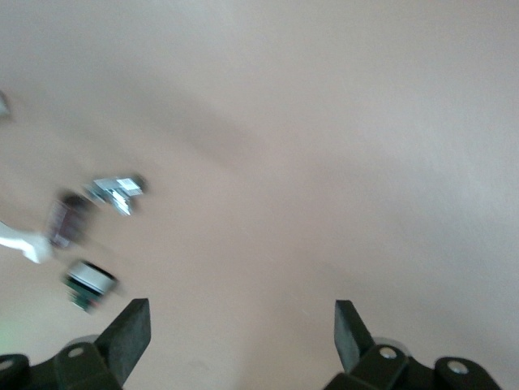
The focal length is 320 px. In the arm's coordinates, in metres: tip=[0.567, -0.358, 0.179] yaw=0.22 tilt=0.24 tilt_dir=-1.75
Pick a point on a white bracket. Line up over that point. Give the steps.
White bracket: at (20, 240)
Spot straight below the gripper: (268, 202)
Gap right in the picture ≈ -0.294 m
Gap up in the picture ≈ -0.044 m
Picture right, in the arm's axes = (cos(yaw), sin(yaw)) = (cos(0.22), sin(0.22)) = (0.976, 0.218)
Picture up, in the arm's axes = (-sin(yaw), cos(yaw)) = (-0.218, 0.976)
Move = gap right × picture right + gap up × picture up = -0.294 × (0.976, 0.218) + (-0.044) × (-0.218, 0.976) = (-0.277, -0.107) m
Goal = tip + move = (0.567, -0.358) + (-0.277, -0.107) = (0.290, -0.465) m
Length of the move = √((-0.277)² + (-0.107)²) = 0.297 m
Already lined up (within 0.02 m)? 0.297 ≥ 0.02, so no
